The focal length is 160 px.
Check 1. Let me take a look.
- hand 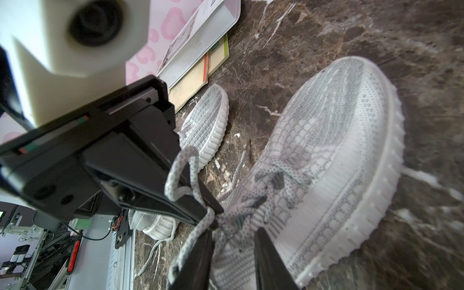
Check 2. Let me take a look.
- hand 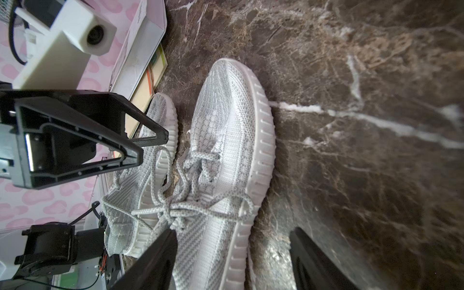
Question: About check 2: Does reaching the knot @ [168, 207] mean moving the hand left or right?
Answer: Left

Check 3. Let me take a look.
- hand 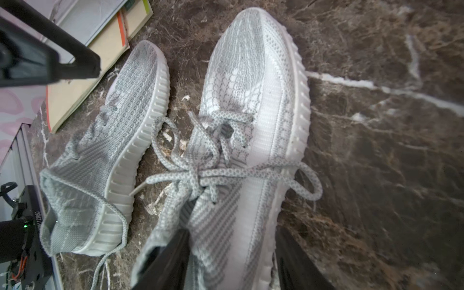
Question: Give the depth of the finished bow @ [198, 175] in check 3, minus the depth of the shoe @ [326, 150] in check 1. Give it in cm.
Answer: -2.2cm

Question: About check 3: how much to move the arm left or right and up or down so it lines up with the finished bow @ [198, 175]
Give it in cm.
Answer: Left: 1.9cm / up: 3.2cm

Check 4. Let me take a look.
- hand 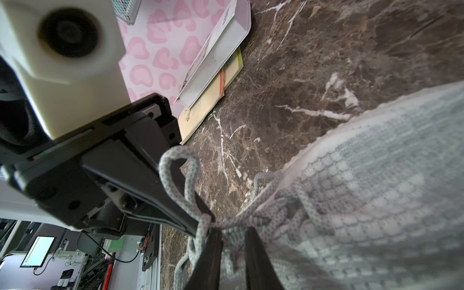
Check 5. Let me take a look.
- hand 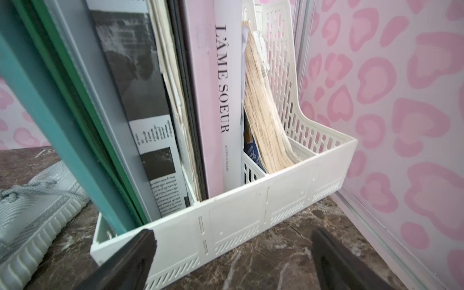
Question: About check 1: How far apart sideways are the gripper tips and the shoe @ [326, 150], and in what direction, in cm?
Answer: Right: 6.8cm

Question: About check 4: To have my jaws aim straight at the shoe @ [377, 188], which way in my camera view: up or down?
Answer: Up

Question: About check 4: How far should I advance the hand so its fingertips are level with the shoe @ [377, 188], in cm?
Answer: 1.3cm

